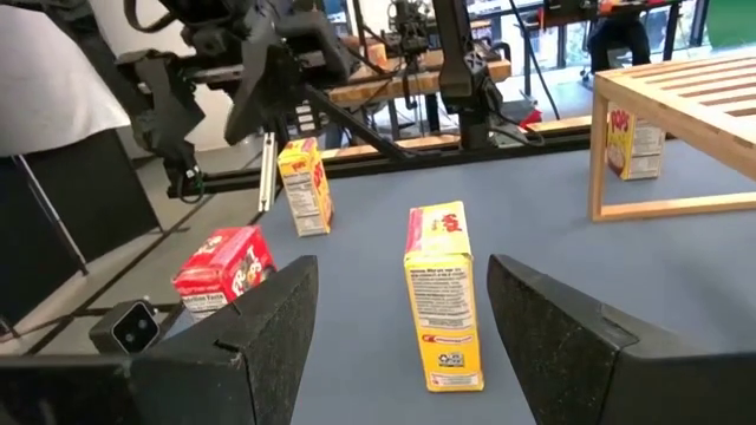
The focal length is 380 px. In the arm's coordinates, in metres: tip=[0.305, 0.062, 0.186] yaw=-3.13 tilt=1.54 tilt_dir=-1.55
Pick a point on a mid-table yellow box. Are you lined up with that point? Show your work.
Mid-table yellow box: pixel (443, 295)
Spot straight below the gripper: below the image
Gap right in the image ≈ 0.016 m
Gap up in the image ≈ 0.110 m
Image right, in the arm's axes = (cos(yaw), sin(yaw)) = (cos(-3.13), sin(-3.13)) = (-1.000, -0.012)
Image up, in the arm's axes = (-sin(yaw), cos(yaw)) = (0.012, -1.000)
Move = gap right × image right + gap up × image up = 0.016 × (-1.000, -0.012) + 0.110 × (0.012, -1.000) = (-0.015, -0.110) m
New position = tip + move = (0.305, 0.062) + (-0.015, -0.110) = (0.290, -0.048) m
Distance to move = √((-0.015)² + (-0.110)²) = 0.111 m
Lined up (within 0.02 m)? 0.111 ≥ 0.02, so no
